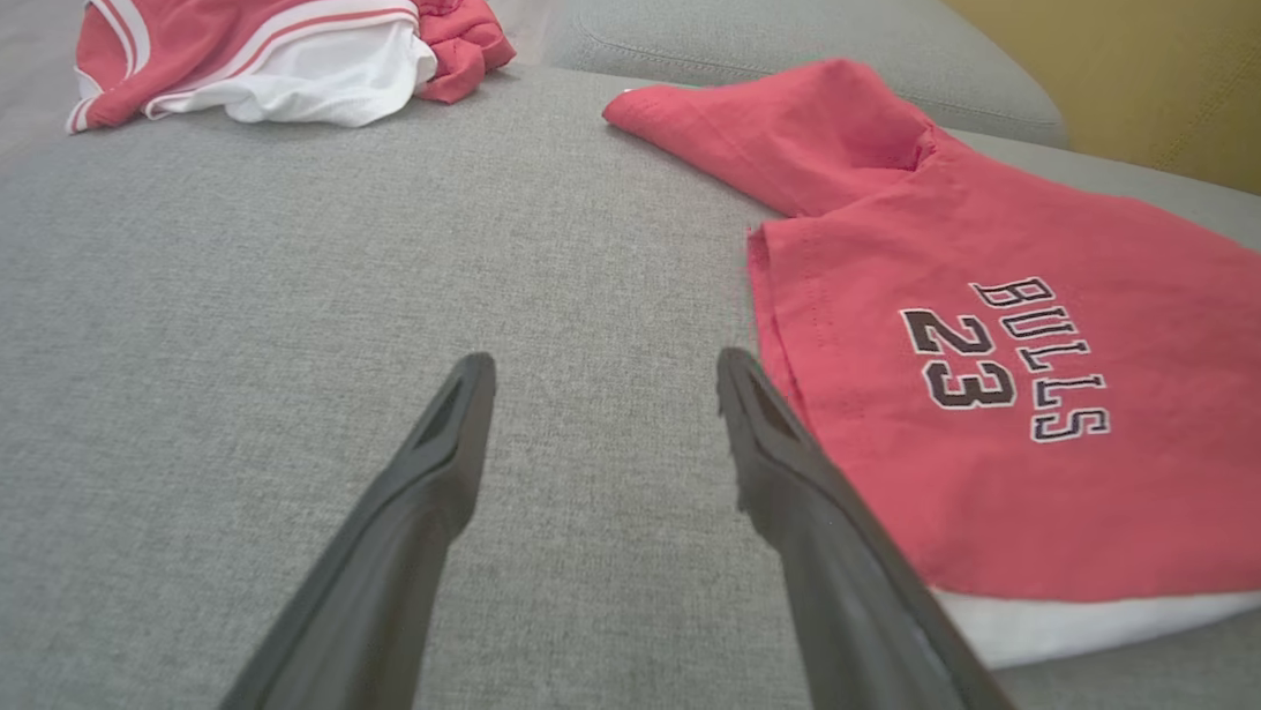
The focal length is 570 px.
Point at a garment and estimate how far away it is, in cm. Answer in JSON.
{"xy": [247, 21], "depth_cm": 28.6}
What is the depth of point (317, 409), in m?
0.160
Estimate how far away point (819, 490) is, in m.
0.075
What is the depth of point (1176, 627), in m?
0.140
